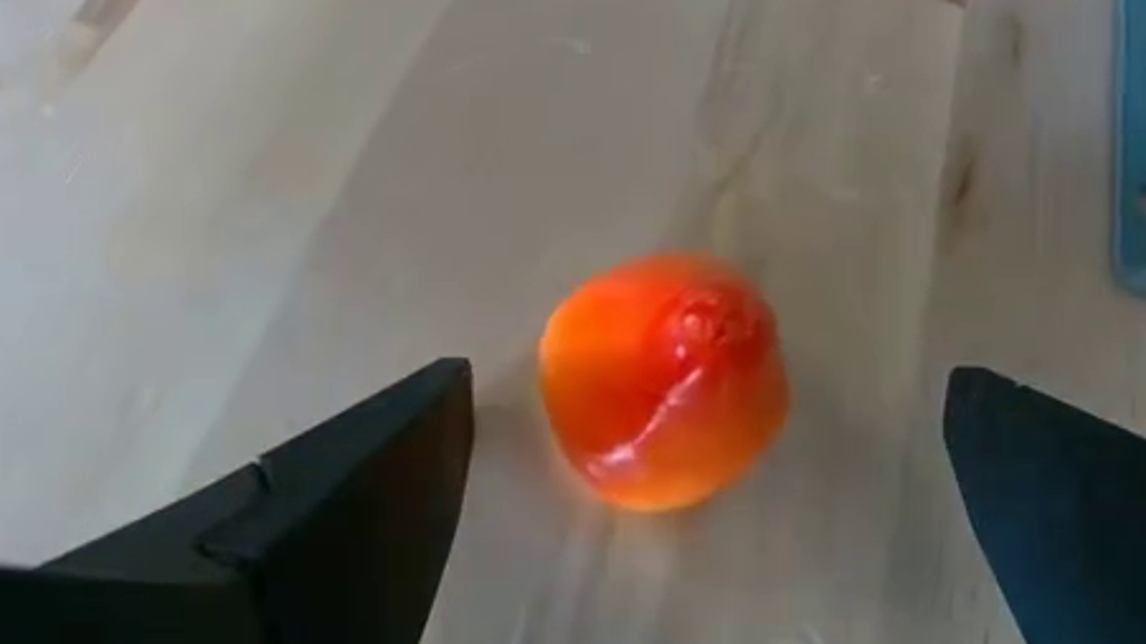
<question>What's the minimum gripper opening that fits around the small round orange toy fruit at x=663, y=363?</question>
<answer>about 2.9 centimetres</answer>
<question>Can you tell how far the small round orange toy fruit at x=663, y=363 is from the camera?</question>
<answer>about 9.7 centimetres</answer>
